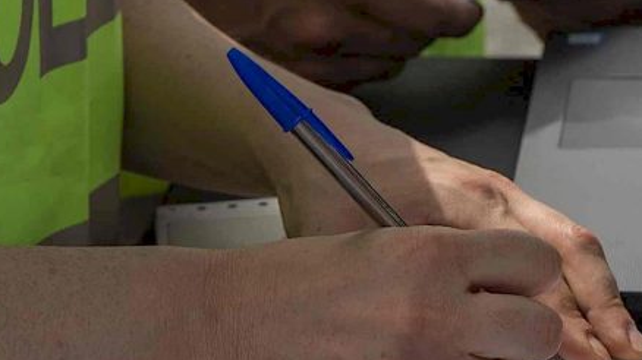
**Question:** So how far away from us is the blue pen cap in this picture?
**Answer:** 1.3 metres

**Question:** Would a 0.029 metres slot accommodate the blue pen cap widthwise? (yes/no)
**Answer:** yes

